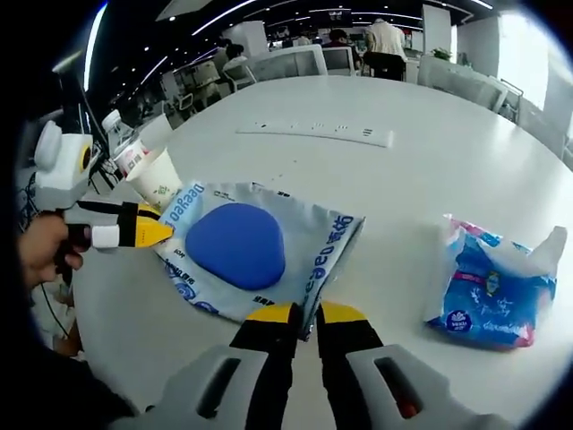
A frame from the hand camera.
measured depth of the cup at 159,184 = 7 inches
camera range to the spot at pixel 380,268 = 6 inches
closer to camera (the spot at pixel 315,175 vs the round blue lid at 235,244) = the round blue lid at 235,244
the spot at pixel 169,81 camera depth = 123 inches
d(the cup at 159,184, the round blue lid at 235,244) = 5 inches
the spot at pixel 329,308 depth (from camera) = 4 inches
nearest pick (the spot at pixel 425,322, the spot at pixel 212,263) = the spot at pixel 425,322
